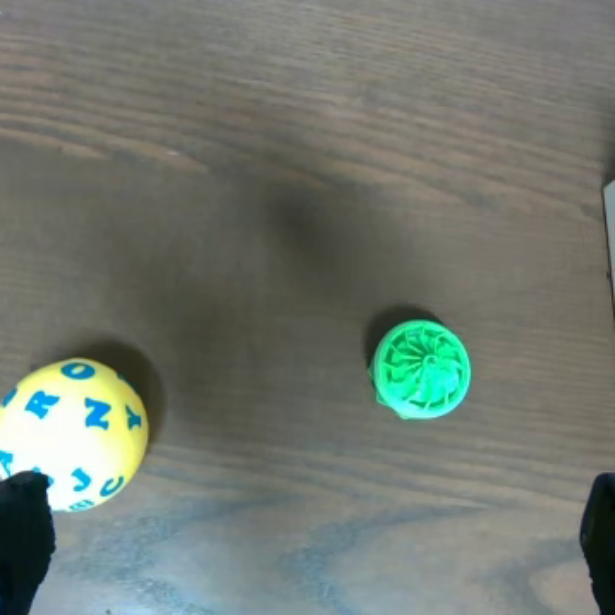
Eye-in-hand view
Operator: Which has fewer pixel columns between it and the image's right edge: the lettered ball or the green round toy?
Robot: The green round toy.
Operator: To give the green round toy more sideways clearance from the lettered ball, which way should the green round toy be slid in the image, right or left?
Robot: Right.
